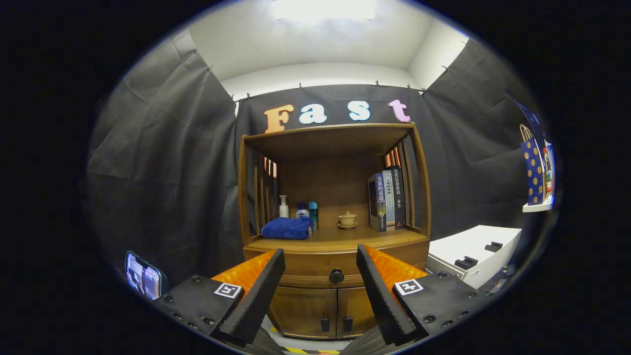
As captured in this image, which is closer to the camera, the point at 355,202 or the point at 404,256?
the point at 404,256

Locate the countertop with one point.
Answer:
(339, 239)

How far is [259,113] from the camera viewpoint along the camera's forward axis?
4.069 feet

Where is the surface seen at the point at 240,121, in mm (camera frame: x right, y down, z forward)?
(-735, -610, 1240)

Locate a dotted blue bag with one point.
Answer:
(535,170)

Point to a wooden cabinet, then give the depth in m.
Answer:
[335, 197], 0.919 m

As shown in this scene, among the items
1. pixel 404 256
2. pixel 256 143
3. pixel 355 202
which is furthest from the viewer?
pixel 355 202

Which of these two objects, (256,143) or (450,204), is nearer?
(256,143)

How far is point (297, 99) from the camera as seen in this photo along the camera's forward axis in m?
1.223

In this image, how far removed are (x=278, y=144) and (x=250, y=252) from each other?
52.9 centimetres

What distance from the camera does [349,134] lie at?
624mm

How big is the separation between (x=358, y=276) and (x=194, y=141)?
125.5 cm

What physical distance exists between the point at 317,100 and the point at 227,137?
86.5 cm

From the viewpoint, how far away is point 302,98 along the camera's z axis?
1220 mm

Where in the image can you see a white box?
(473, 254)

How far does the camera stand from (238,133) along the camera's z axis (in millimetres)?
1227

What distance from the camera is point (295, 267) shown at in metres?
0.470

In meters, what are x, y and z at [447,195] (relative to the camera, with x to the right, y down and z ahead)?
(1.085, 0.165, 1.019)

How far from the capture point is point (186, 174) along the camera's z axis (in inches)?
28.57

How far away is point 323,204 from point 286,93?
1178 millimetres

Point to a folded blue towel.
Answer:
(287, 228)

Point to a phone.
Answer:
(143, 281)

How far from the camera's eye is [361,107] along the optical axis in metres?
1.170
